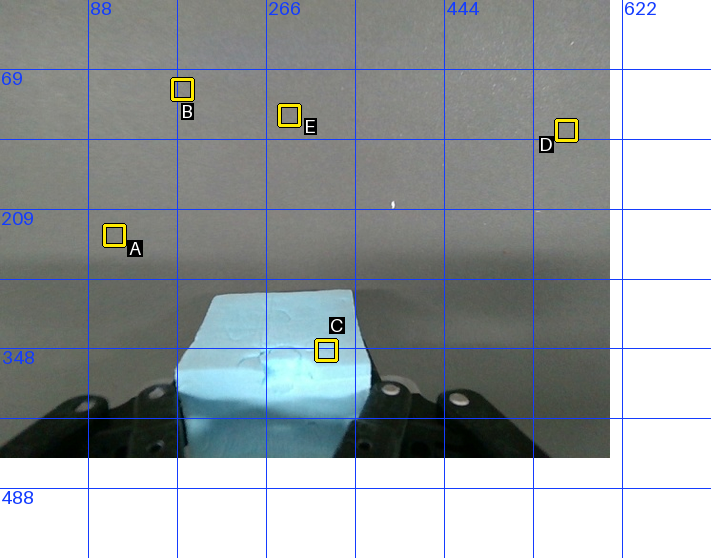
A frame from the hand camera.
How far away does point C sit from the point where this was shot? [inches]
4.8 inches

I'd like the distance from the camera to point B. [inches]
6.9 inches

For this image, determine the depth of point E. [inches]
6.9 inches

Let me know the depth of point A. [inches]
7.3 inches

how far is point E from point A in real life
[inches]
4.2 inches

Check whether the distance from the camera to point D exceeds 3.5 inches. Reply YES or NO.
YES

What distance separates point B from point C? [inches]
5.4 inches

